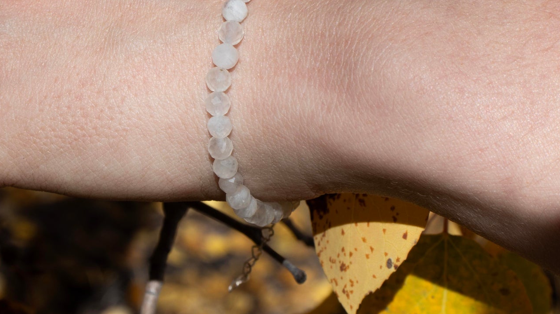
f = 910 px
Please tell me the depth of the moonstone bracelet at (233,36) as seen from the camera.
~145 millimeters
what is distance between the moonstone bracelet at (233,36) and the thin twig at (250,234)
~44 millimeters
